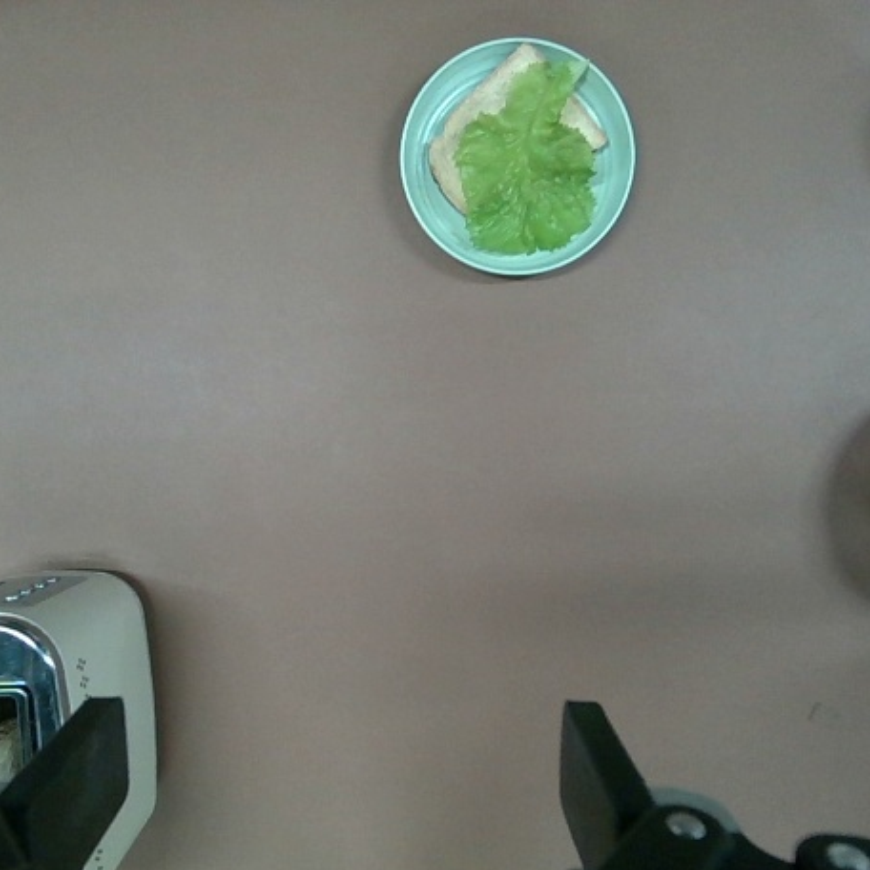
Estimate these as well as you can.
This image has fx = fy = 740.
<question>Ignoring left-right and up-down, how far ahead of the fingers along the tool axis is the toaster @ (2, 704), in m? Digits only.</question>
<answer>0.340</answer>
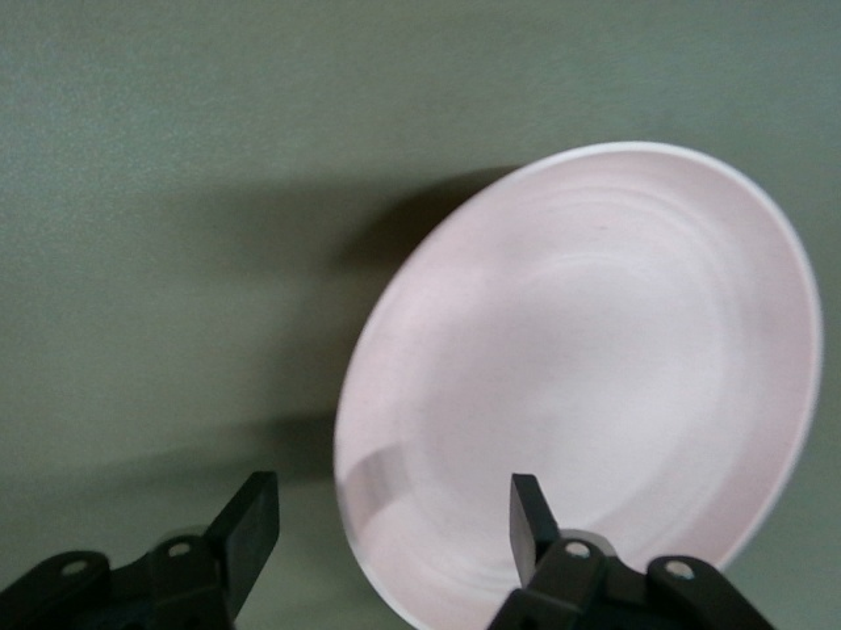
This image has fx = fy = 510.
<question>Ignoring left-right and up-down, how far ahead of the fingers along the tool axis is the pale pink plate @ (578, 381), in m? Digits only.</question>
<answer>0.045</answer>
